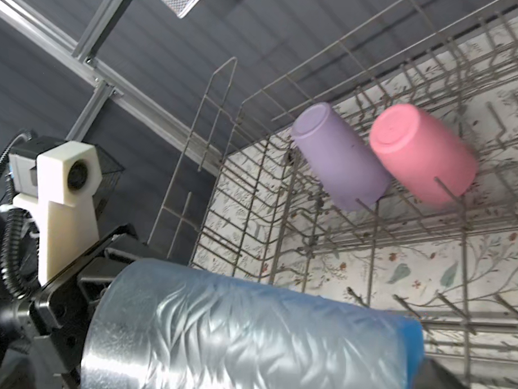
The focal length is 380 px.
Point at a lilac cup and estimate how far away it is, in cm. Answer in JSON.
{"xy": [340, 157], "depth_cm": 47.6}
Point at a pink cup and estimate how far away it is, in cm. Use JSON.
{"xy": [425, 163], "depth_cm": 39.3}
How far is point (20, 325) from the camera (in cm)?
22.9
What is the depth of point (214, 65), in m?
0.864
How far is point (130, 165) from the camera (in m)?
0.992
